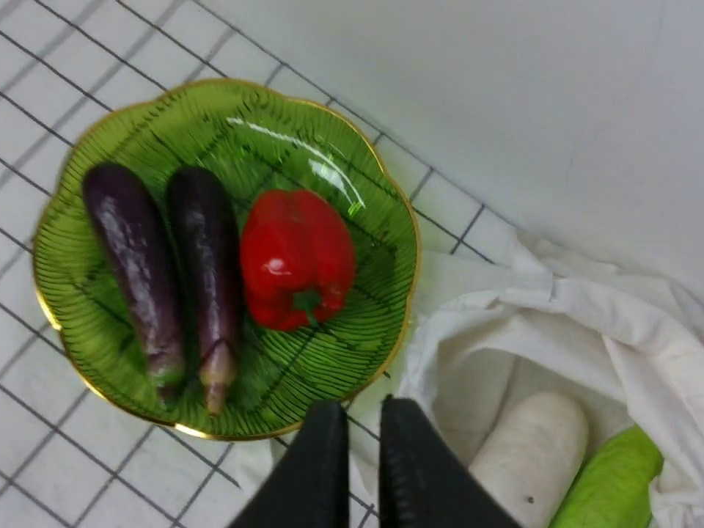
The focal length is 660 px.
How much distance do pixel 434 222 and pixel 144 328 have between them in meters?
0.234

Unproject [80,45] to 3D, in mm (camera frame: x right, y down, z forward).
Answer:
(-238, -191, 585)

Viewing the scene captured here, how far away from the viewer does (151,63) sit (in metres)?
0.584

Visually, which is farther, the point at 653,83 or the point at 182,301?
the point at 182,301

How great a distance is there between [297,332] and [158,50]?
0.293 m

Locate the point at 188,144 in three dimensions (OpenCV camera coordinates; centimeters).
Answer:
(-12.6, -9.3, 51.4)

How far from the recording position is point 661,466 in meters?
0.404

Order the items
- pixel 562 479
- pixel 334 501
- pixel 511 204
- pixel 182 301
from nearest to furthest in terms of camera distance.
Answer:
pixel 334 501 < pixel 562 479 < pixel 182 301 < pixel 511 204

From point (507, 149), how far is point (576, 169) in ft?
0.168

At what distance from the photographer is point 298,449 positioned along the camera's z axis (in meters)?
0.095

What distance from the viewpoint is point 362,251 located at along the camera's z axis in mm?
500

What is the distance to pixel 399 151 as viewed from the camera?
551 millimetres

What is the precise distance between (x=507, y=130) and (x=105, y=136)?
0.289 m

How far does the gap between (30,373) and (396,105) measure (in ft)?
1.089

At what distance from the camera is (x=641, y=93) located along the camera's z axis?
0.368 meters

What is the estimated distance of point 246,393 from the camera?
1.488 feet

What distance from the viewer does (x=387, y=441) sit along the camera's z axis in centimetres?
10.0

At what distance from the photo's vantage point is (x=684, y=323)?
439 millimetres

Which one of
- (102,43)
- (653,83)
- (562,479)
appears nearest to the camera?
(653,83)

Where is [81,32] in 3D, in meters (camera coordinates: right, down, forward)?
(-0.239, -0.204, 0.591)

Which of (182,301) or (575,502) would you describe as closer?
(575,502)

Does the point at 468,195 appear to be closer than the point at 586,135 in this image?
No

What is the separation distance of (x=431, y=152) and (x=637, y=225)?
165 millimetres
